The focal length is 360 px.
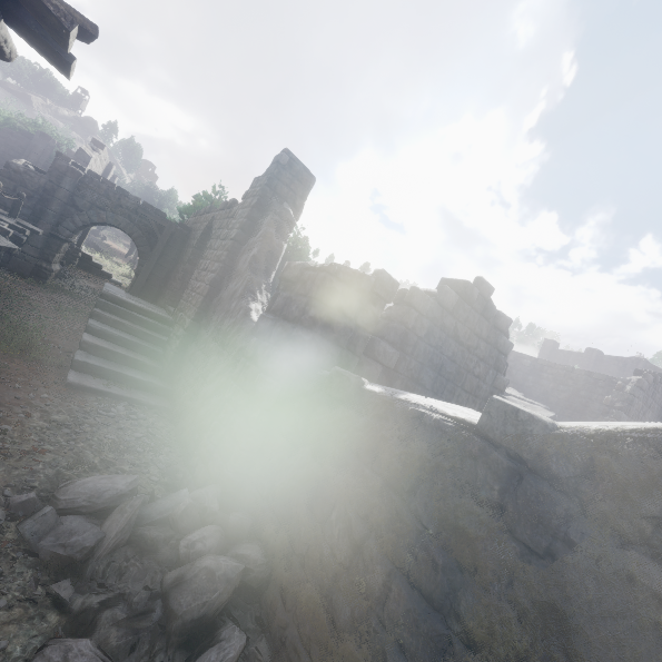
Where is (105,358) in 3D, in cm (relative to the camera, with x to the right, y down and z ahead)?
(-581, 70, 900)

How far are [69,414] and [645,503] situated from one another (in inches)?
318

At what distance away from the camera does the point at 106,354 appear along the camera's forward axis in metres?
9.00

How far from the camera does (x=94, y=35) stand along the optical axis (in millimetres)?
4365

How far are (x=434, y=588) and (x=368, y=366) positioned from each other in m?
3.93

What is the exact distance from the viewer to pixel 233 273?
9.60 meters

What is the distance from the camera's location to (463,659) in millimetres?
2522

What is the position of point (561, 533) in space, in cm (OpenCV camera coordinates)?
(155, 136, 246)

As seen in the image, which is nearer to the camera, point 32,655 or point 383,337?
point 32,655

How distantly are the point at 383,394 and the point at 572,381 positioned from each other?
21.1 m

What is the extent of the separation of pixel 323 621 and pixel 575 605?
215 cm

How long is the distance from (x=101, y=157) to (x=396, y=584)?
28334 millimetres

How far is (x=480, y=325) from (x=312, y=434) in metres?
5.38

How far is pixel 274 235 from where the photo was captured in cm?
922

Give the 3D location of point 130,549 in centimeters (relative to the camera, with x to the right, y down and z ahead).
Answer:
(-230, 249, 405)

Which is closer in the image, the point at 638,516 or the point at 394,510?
the point at 638,516

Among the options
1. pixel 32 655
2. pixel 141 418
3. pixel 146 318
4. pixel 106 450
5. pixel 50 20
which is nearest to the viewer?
pixel 32 655

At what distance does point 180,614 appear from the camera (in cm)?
336

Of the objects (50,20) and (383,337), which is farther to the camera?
(383,337)

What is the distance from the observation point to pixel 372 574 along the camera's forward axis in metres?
3.30

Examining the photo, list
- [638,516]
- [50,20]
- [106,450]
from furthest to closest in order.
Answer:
[106,450], [50,20], [638,516]

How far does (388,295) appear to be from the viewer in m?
5.90

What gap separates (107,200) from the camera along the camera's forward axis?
14930mm
